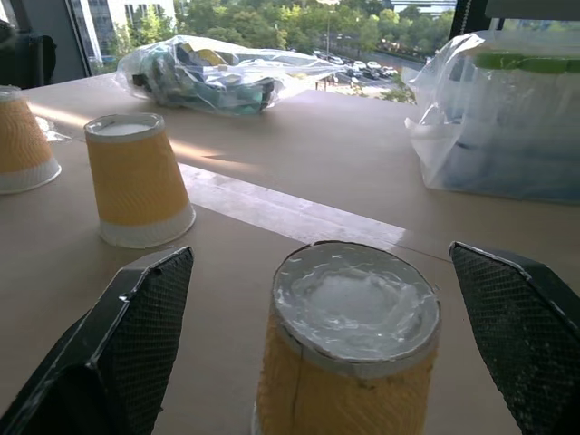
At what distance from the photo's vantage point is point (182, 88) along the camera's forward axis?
1.725ft

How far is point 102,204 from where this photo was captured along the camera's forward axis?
0.261 metres

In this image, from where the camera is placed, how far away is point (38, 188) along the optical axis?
0.352 m

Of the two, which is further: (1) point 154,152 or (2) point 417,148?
(2) point 417,148

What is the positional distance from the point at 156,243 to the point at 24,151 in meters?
0.180

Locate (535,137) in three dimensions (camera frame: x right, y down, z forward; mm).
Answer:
(214, -70, 305)

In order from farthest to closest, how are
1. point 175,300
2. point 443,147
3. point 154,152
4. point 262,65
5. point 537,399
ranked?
1. point 262,65
2. point 443,147
3. point 154,152
4. point 175,300
5. point 537,399

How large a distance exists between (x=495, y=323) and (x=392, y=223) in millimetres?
223

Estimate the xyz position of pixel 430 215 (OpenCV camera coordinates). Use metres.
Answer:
(0.124, -0.003, 0.309)

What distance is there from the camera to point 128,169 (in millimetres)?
245

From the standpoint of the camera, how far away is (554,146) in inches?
11.98

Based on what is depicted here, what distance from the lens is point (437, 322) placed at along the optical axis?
87 millimetres

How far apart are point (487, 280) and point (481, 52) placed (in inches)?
11.21

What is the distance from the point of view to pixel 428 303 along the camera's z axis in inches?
4.04

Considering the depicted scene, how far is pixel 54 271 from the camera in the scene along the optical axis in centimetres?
24.5

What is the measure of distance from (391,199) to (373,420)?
257 millimetres

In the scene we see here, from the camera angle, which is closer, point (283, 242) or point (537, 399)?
point (537, 399)

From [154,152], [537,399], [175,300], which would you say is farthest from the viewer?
[154,152]

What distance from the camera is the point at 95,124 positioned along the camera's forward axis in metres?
0.246

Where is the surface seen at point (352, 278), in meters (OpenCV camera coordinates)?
(0.020, 0.018, 0.109)

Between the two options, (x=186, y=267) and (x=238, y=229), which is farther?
(x=238, y=229)

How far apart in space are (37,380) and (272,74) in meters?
0.504

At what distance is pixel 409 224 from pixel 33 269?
0.284m
